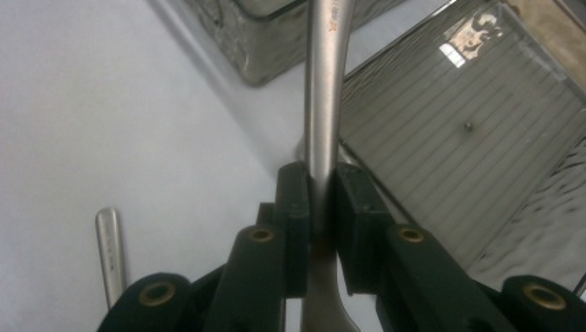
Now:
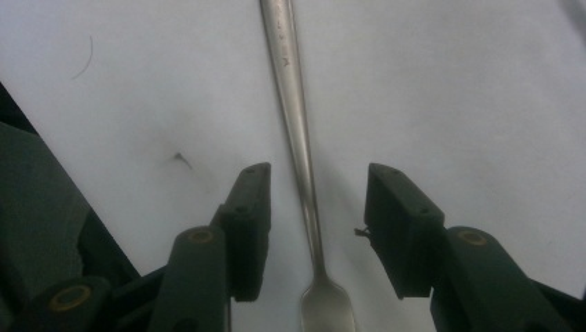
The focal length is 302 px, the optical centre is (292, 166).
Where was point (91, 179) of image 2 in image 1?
out of view
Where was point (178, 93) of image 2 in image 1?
[26, 294]
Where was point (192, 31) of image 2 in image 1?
[44, 246]
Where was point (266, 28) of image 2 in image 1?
[100, 241]
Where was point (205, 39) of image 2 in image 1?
[53, 251]
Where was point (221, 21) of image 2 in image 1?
[67, 237]
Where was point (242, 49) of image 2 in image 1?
[82, 256]
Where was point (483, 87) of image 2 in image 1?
hidden
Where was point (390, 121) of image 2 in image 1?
hidden
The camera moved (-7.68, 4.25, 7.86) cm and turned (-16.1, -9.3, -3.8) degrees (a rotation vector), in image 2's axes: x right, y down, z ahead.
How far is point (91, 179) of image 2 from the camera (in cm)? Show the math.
Same point in image 1: out of view, so can't triangulate
Depth ≈ 13.2 cm
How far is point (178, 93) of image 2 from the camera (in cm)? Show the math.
Same point in image 1: (26, 294)
Lens distortion: small
With the camera's turn undone = (26, 294) rotated by (16.1, 9.3, 3.8) degrees = (111, 181)
Disparity in y = 181 − 93 = 88 px
Pixels from centre = 181 − 166 = 15 px
Depth = (focal length × move down − pixels from centre × move ahead) / disparity = (302 × 4.25 − 15 × 7.86) / 88 = (1283.5 − 117.9) / 88 = 1165.6 / 88 = 13.2 cm
